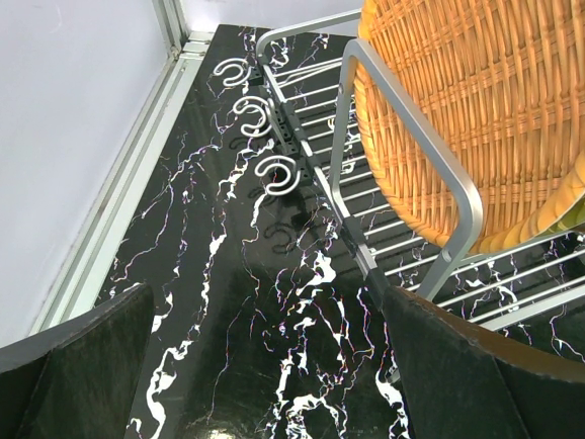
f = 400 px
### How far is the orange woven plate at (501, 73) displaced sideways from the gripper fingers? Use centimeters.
Maybe 9.7 cm to the right.

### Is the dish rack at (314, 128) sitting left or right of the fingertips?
Right, judging by the image.

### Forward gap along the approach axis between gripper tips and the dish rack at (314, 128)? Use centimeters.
Something like 38.1 cm.

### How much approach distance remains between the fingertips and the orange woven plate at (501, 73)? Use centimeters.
8.3 cm or so.

